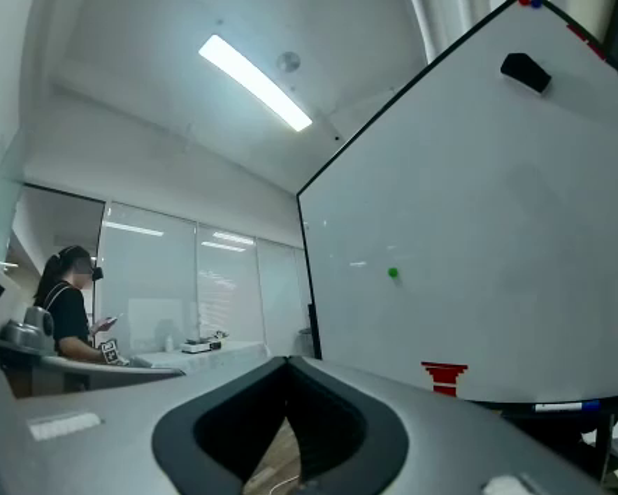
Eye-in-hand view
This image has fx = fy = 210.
> In this picture, how far from the camera is the point at [439, 320]?
0.49 m
> How far off is the point at [442, 211] from whoever took this picture?
0.50 m
> Distance from camera: which is greater, the point at [133, 326] or the point at [355, 129]?
the point at [355, 129]
> Range to the point at [206, 66]?
1.60 m
> How far away from the viewer does the point at [227, 154] sit?
2.88 m
> From the point at [442, 211], how far is the point at [439, 320]?
0.28 m
> Is the point at [230, 294] more distant from the camera than 2 m? Yes or no?
yes
> how far between the point at [133, 326] and the point at [230, 294]
1.28 m
